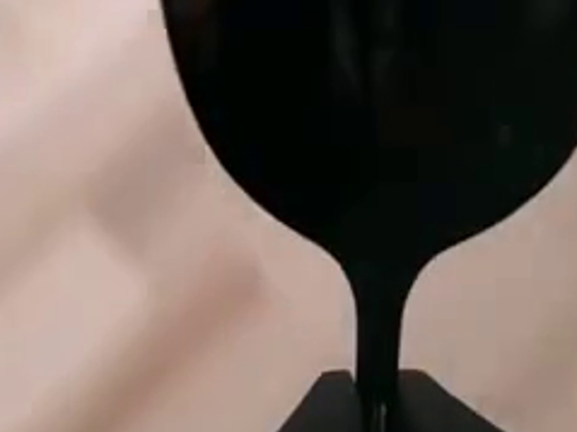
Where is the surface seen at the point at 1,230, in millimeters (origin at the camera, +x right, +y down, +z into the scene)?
(-94, 5, 259)

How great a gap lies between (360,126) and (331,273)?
5.80 inches

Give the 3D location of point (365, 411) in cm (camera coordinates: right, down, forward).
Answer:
(0.9, 2.4, 9.3)

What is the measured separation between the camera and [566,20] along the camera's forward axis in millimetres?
86

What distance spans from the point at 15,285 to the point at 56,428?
0.049 m

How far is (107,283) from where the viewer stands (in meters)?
0.245

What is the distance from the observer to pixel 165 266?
0.244 metres

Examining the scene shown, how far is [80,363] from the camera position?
23.6cm

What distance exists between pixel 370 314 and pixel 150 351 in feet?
0.494

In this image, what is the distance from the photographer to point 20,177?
26.5cm

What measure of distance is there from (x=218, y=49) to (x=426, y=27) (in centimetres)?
2.3

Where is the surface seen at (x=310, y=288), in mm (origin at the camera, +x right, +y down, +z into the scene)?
(7, 22, 233)

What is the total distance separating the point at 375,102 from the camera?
0.089 metres

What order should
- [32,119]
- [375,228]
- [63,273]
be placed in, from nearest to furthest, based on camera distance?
1. [375,228]
2. [63,273]
3. [32,119]

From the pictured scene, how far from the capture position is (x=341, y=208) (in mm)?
92

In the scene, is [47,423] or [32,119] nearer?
[47,423]

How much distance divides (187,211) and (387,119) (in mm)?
167

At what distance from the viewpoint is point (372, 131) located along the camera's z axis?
0.089 m

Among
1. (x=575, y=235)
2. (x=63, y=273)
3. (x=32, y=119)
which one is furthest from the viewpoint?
(x=32, y=119)

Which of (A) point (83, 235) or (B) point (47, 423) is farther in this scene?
(A) point (83, 235)

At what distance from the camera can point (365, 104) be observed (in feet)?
0.291

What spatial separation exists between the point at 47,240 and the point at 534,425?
0.525 ft

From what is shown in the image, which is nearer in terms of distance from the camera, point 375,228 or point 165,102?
point 375,228
